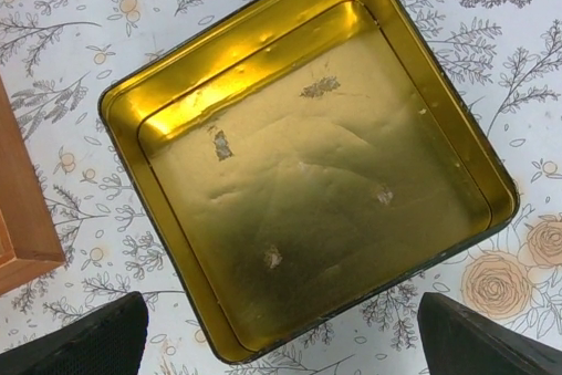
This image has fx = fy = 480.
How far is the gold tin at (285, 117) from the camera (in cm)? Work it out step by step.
True size: about 17.8 cm
Edge pixels: (232, 15), (376, 292)
Size in the image = sqrt((376 - 232)^2 + (292 - 15)^2) = 312 px
Distance = focal length * true size / size in the image = 480 * 17.8 / 312 = 27.4 cm
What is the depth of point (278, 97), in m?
0.30
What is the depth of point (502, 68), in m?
0.28
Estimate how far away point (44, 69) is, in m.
0.33
